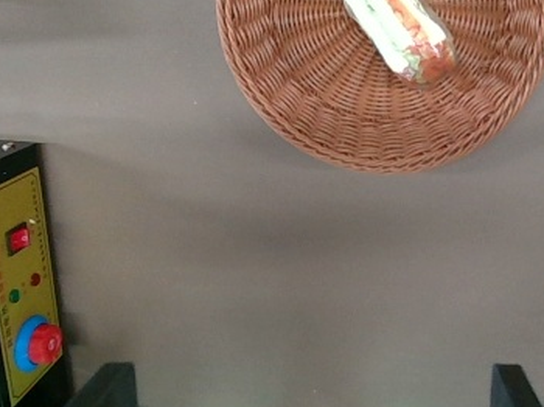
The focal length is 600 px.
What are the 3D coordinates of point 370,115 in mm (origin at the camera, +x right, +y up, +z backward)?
(96, 85, -573)

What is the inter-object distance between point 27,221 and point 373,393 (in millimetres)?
422

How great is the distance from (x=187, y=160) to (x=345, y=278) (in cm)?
21.0

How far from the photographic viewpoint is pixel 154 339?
2.423 ft

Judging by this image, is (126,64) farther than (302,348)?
No

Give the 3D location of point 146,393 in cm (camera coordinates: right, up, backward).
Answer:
(-14.8, -23.1, -77.0)

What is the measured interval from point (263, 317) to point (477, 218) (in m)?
0.265

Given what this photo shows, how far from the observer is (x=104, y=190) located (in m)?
0.682

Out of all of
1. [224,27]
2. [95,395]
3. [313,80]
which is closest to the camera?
[95,395]

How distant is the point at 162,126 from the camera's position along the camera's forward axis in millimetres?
640

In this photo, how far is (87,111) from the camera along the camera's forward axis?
65.4cm

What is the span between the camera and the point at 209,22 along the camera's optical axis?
0.590 meters

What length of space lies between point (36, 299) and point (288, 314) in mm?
270

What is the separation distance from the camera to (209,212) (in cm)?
66.3

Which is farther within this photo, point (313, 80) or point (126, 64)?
point (126, 64)

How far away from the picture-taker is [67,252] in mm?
721

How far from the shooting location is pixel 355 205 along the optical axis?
62.3 cm

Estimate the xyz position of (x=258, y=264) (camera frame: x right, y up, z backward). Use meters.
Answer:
(-0.012, -0.067, -0.673)

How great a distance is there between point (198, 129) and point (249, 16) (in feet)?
0.452

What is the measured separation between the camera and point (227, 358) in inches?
28.57

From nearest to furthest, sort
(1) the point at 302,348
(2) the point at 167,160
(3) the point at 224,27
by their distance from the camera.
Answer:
(3) the point at 224,27
(2) the point at 167,160
(1) the point at 302,348

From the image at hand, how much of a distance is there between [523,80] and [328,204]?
0.769 ft

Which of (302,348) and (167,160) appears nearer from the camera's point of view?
(167,160)
